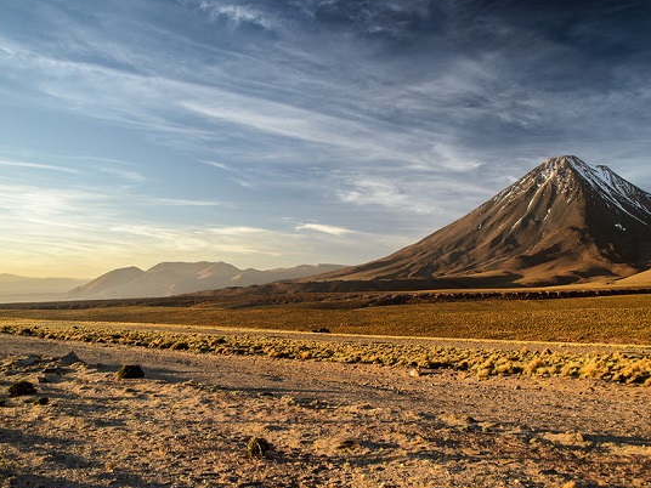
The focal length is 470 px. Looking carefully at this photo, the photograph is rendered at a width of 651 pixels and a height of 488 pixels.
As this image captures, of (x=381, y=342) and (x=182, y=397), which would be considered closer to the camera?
(x=182, y=397)

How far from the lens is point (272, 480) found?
764 centimetres

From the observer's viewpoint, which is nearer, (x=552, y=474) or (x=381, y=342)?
(x=552, y=474)

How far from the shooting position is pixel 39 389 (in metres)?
15.5

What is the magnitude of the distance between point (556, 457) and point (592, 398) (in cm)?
629

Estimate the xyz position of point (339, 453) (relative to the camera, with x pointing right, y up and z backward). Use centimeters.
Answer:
(26, -392, -884)

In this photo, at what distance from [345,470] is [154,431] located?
15.9 ft

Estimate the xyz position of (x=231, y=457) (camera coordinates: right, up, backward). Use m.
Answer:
(-1.75, -3.97, -8.74)

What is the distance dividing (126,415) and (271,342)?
21938 millimetres

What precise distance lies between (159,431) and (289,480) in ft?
13.8

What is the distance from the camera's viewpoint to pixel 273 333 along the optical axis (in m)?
46.0

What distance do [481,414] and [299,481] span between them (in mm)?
5947

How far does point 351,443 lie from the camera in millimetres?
9241

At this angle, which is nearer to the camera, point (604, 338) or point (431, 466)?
point (431, 466)

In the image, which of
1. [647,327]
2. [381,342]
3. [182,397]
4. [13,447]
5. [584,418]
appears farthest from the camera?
[647,327]

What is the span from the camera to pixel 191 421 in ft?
37.1

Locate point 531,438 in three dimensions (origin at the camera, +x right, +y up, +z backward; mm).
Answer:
(4046, -3846, -9420)

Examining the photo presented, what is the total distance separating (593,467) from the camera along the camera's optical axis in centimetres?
783

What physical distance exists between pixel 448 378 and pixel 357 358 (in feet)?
22.7

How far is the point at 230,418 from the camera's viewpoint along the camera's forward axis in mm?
11585

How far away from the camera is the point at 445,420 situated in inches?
431

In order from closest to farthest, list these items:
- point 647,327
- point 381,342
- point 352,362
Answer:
point 352,362 < point 381,342 < point 647,327

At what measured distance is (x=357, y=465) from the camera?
27.0ft
